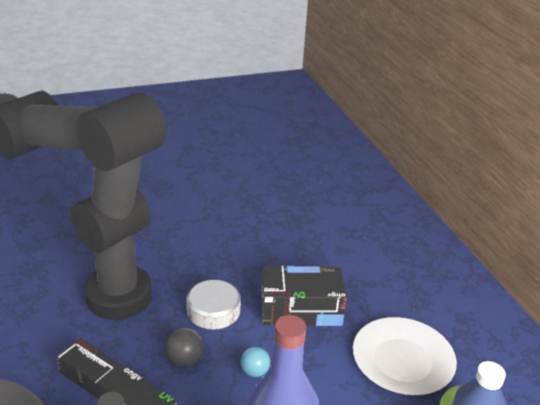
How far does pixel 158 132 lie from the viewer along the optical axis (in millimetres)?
913

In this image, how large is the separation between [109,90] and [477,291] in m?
1.042

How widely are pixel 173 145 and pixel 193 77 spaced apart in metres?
1.920

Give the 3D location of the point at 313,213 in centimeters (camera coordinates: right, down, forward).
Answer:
(8.5, 2.2, 135.2)

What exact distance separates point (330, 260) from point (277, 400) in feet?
1.805

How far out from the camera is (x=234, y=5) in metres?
4.260

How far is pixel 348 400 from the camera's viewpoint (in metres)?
0.984

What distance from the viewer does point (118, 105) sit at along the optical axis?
89.2 centimetres

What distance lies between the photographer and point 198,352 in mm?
998

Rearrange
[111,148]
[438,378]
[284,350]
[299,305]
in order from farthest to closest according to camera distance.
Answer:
[299,305] > [438,378] > [111,148] > [284,350]

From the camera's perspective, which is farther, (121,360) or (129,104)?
(121,360)

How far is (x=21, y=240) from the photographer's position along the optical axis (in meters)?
1.243

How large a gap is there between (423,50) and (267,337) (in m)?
0.635

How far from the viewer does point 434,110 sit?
1.320 m

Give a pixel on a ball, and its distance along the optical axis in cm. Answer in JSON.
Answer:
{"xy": [255, 362], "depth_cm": 98.5}

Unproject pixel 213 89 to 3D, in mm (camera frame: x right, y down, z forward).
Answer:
(-145, -293, 1783)

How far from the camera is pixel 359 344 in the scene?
41.44 inches

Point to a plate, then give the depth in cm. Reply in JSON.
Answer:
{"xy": [404, 356], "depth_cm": 105.2}
